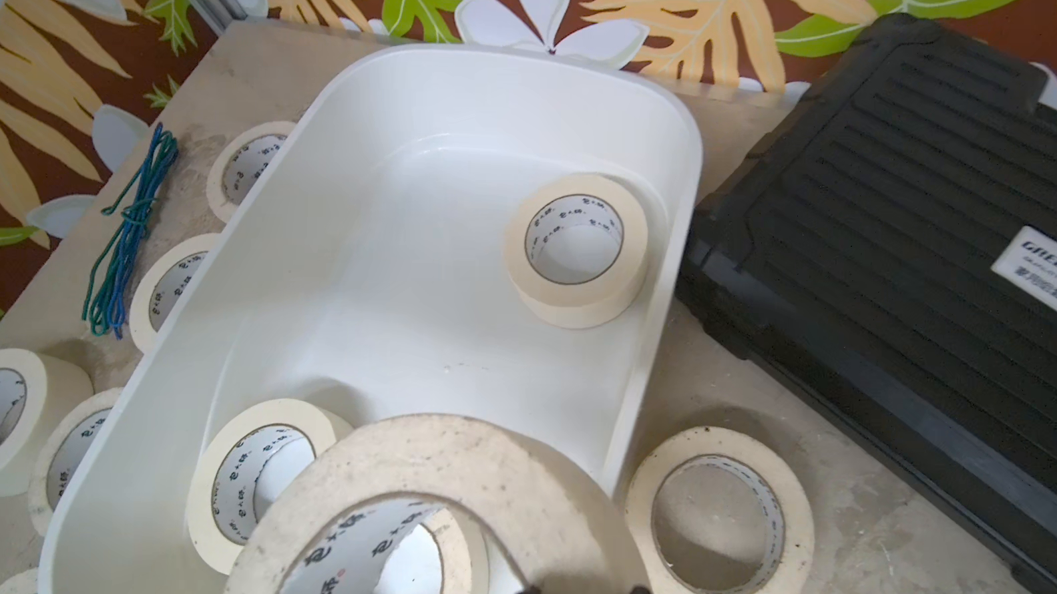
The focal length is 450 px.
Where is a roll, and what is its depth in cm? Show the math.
Pixel: (575, 239)
Opposite edges: (575, 174), (575, 328)
Span in the image = 328 - 174 = 154 px
Real span ~ 12.4 cm
Distance = focal length * real span / span in the image = 450 * 12.4 / 154 = 36.2 cm
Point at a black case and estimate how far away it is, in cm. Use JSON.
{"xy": [1056, 434], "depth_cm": 23.7}
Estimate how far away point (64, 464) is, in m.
0.361
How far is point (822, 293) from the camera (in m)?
0.280
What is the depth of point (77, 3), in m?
0.493
